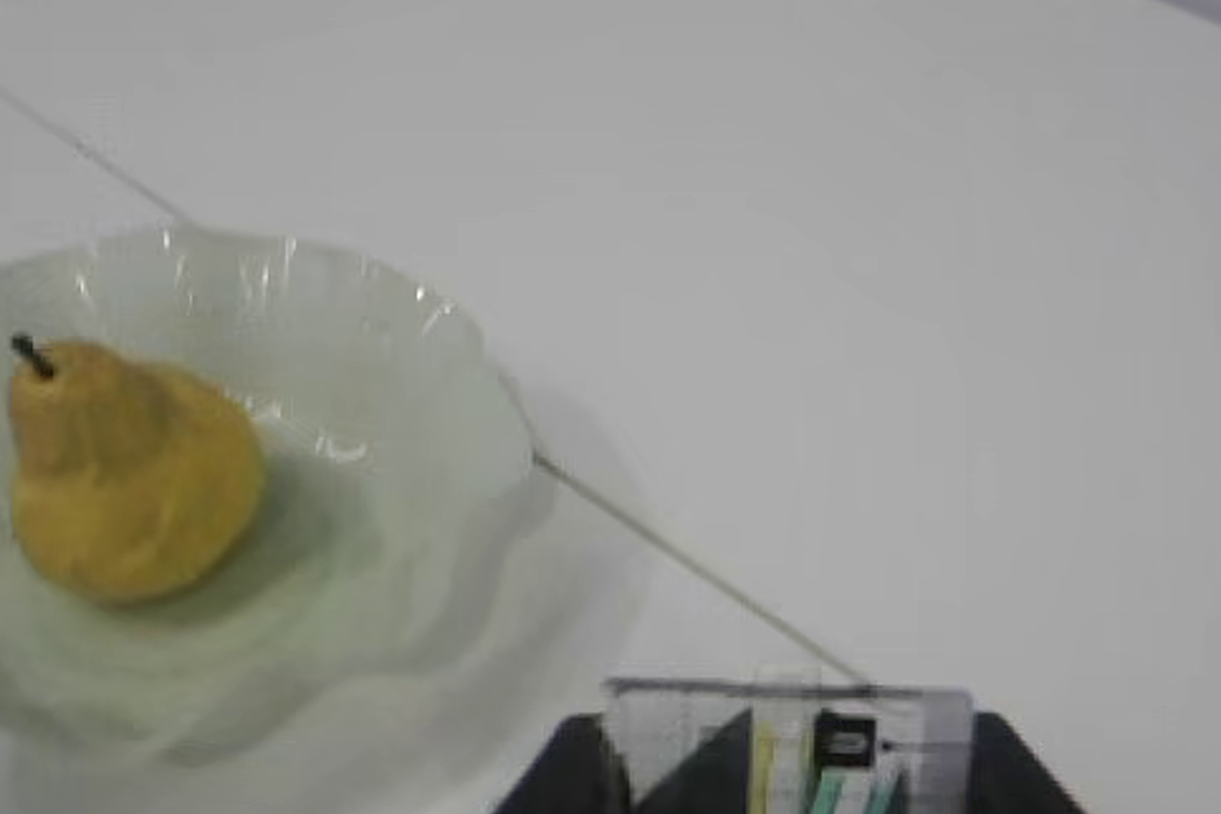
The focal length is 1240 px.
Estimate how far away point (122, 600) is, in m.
0.39
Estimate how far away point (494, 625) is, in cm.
41.3
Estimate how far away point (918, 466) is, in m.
0.49
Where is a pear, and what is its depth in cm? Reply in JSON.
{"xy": [122, 468], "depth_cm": 36.4}
